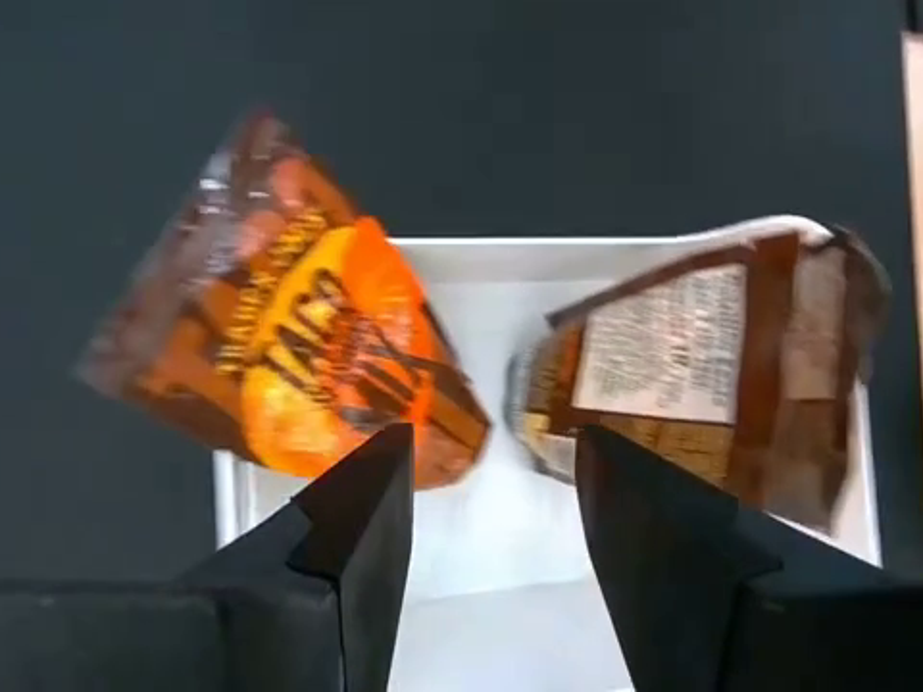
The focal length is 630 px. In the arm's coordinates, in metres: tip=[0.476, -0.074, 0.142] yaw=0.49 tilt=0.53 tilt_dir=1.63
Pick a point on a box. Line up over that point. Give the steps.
Box: at (500, 593)
Spot straight below the gripper: (379, 446)
Gap right in the picture ≈ 0.050 m
Gap up in the picture ≈ -0.059 m
Picture right, in the arm's axes = (cos(yaw), sin(yaw)) = (cos(0.49), sin(0.49)) = (0.882, 0.471)
Picture up, in the arm's axes = (-sin(yaw), cos(yaw)) = (-0.471, 0.882)
Move = gap right × picture right + gap up × picture up = 0.050 × (0.882, 0.471) + (-0.059) × (-0.471, 0.882) = (0.072, -0.028) m
New position = tip + move = (0.476, -0.074) + (0.072, -0.028) = (0.548, -0.102) m
Distance to move = √(0.072² + (-0.028)²) = 0.077 m
Already lined up (within 0.02 m)? 0.077 ≥ 0.02, so no
